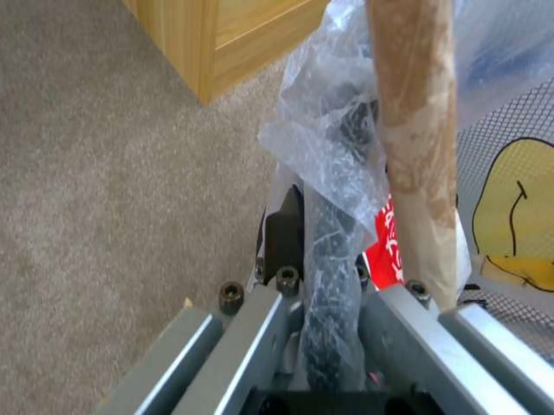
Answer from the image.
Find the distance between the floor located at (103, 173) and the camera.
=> 42.8cm
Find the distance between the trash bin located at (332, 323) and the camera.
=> 9.4cm
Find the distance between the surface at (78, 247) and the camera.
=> 37.9cm
